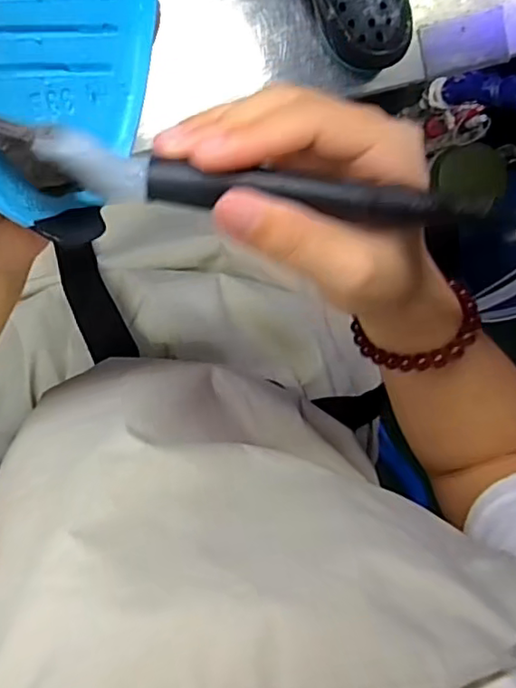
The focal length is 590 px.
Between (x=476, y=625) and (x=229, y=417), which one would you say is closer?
(x=476, y=625)

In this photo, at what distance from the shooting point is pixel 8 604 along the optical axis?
196 millimetres

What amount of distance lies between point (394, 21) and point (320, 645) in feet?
1.60

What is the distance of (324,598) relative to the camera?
19.7cm

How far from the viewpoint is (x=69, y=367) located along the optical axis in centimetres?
45.3

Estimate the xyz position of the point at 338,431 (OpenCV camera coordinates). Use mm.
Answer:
(54, 58, 413)

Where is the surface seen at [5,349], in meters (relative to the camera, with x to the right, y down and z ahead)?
(-0.200, 0.004, 0.464)

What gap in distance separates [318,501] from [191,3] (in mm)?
435

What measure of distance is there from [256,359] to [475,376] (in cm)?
17.4

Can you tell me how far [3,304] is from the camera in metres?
0.24

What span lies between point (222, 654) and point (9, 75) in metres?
0.19

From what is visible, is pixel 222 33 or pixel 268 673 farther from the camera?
pixel 222 33

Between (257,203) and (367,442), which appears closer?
(257,203)

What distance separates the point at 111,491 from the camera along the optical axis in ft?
0.78

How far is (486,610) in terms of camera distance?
20.9cm

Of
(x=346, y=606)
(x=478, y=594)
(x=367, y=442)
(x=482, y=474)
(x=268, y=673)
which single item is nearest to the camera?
(x=268, y=673)

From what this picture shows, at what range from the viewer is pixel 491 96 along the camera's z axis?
0.48 metres

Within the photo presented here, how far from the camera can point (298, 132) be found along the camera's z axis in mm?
180

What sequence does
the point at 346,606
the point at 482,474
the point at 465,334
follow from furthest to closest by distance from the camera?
the point at 482,474, the point at 465,334, the point at 346,606

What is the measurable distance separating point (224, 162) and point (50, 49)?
75 millimetres

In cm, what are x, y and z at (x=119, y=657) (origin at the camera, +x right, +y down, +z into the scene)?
(-3.9, 8.7, 17.2)

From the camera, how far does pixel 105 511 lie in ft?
0.74

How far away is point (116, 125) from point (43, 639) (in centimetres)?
17.6
